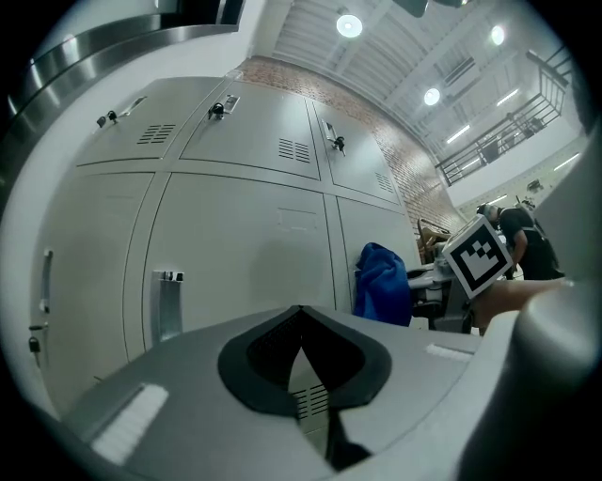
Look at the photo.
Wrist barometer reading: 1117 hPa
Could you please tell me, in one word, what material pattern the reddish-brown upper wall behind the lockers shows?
Brick
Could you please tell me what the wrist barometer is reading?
The wrist barometer is reading 1117 hPa.
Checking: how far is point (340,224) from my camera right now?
25.3 centimetres
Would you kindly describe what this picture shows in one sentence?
A fisheye view shows a gripper in front of pale metal cabinets with locks and keys, with a blue fabric item, a black-and-white marker and a person off to the right.
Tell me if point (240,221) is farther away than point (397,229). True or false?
false
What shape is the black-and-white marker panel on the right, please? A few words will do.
A tilted square
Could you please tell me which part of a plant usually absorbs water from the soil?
The roots
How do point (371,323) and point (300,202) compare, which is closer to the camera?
point (371,323)
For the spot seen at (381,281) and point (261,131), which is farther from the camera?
point (261,131)
